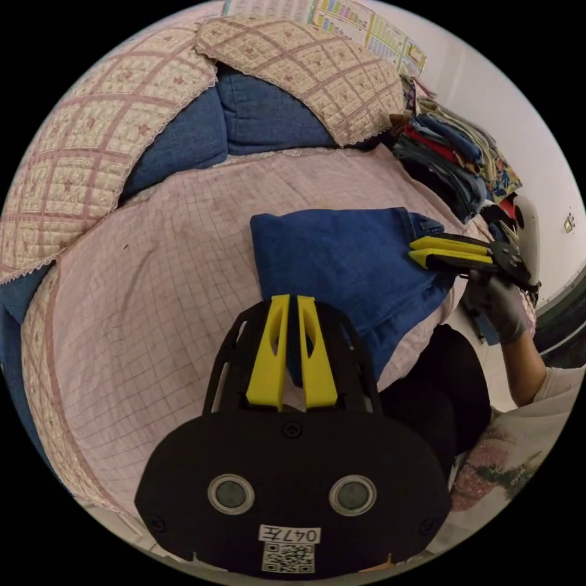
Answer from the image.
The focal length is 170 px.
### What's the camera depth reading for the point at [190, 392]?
roughly 16.7 centimetres

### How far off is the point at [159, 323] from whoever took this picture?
roughly 19.1 centimetres

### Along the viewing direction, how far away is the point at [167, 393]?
roughly 16.0 centimetres

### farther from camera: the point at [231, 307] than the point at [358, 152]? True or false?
false

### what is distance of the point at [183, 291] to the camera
roughly 21.7 centimetres

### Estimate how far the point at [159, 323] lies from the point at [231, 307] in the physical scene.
roughly 10.7 centimetres

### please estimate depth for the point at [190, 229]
roughly 26.8 centimetres

